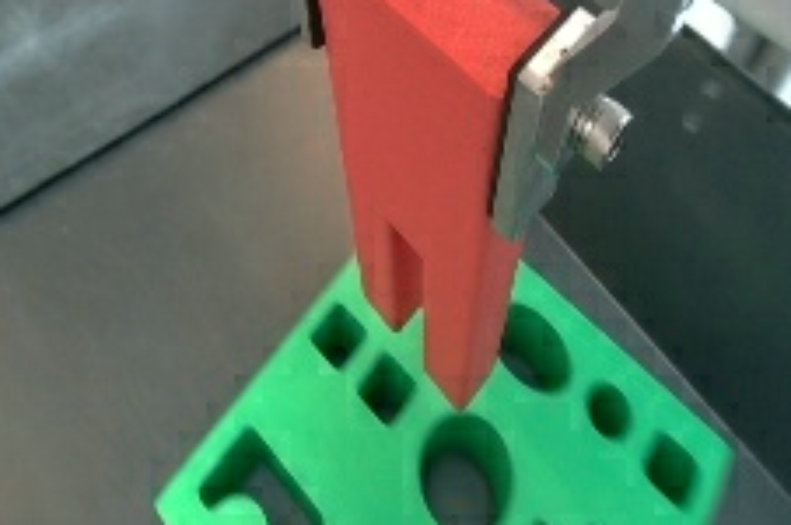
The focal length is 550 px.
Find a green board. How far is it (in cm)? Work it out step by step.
Position in the image: (572, 505)
Endpoints: (190, 458), (729, 458)
Span in pixels = 729 − 190 = 539 px
Real span ≈ 30.3 cm
Distance = focal length × real span ÷ span in pixels = 550 × 30.3 ÷ 539 = 30.9 cm
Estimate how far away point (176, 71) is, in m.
0.477
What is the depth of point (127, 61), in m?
0.459
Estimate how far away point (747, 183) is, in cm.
31.4
